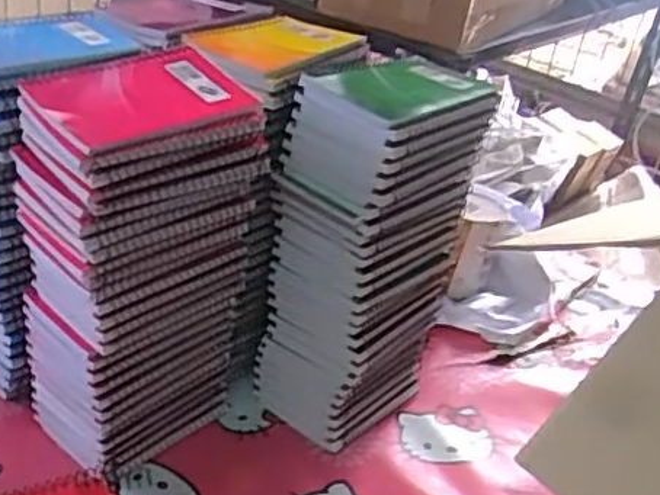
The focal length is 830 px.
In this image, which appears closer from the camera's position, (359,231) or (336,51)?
(359,231)

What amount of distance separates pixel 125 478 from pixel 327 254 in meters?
0.227

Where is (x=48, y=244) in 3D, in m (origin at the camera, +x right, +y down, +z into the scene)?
(-0.187, -0.002, 0.539)

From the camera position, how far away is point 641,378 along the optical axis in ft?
1.328

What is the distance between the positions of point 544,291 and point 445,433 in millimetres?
254

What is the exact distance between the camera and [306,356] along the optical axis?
0.659 m

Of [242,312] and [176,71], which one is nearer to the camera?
[176,71]

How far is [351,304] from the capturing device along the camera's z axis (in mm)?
619

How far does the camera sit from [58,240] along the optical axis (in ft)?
1.703

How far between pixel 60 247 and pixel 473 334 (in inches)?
17.84

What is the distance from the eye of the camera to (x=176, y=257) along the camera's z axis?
1.826ft

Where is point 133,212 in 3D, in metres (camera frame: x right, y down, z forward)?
(-0.121, -0.022, 0.504)

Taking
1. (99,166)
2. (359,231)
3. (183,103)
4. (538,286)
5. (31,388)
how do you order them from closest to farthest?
1. (99,166)
2. (183,103)
3. (359,231)
4. (31,388)
5. (538,286)

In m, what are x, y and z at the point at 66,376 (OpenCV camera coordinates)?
(-0.190, 0.093, 0.579)

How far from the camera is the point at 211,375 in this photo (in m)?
0.660

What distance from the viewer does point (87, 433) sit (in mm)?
589

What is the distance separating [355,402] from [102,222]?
26.8 centimetres

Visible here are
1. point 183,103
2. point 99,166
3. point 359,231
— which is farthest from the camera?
point 359,231

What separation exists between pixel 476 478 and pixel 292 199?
271mm

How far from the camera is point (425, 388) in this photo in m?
0.757

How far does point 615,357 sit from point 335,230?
0.773 feet

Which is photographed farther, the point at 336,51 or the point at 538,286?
the point at 538,286

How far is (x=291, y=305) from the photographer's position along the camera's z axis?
25.74 inches
